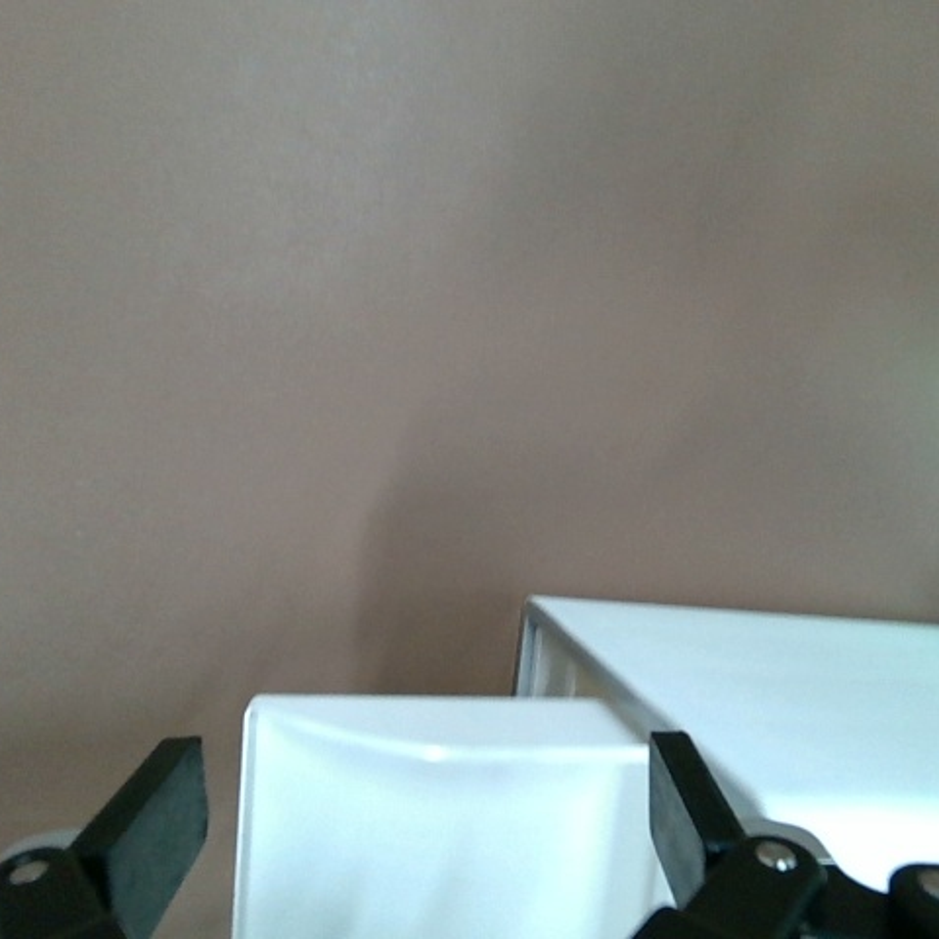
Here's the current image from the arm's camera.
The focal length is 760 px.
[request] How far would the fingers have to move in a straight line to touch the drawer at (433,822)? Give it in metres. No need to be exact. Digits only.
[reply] 0.20
